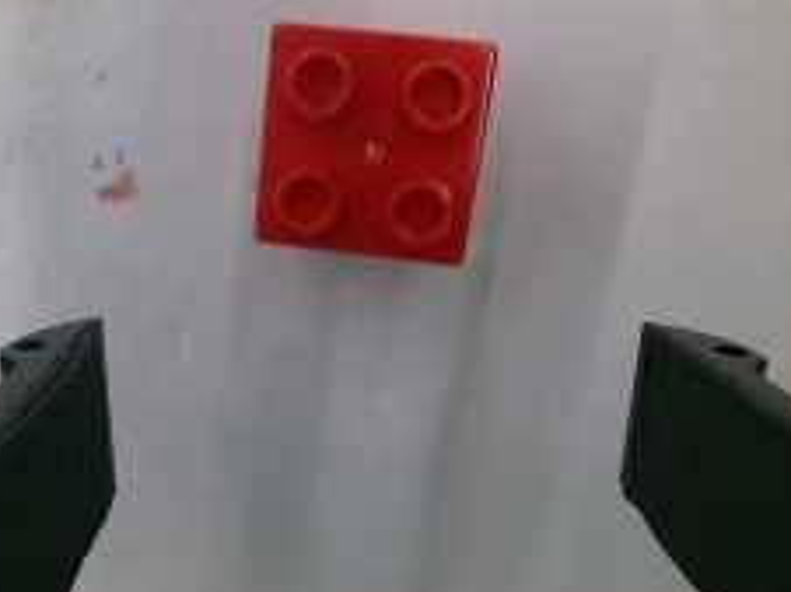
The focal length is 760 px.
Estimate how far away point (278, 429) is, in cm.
16.4
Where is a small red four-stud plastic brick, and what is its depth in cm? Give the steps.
Position in the image: (379, 96)
Endpoints: (361, 251), (385, 31)
Size in pixels = sqrt((385 - 361)^2 + (251 - 31)^2) = 221 px
True size: about 3.1 cm
Depth = focal length * true size / size in pixels = 760 * 3.1 / 221 = 10.7 cm
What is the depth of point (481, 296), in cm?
15.0
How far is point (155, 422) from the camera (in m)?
0.167
